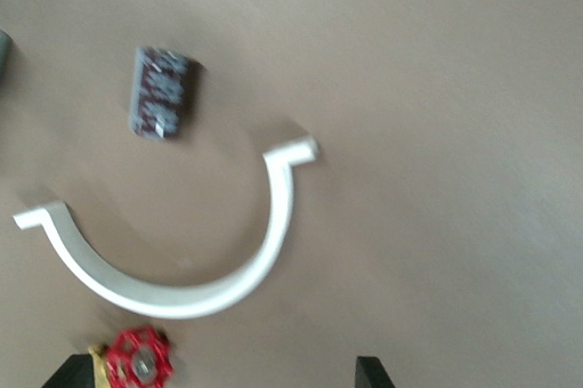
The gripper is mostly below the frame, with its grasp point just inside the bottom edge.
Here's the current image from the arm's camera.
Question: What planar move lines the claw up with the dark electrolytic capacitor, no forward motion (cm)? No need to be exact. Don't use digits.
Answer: Four centimetres to the left, thirteen centimetres up.

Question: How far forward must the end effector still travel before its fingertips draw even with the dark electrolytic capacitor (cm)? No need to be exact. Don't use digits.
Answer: Eight centimetres.

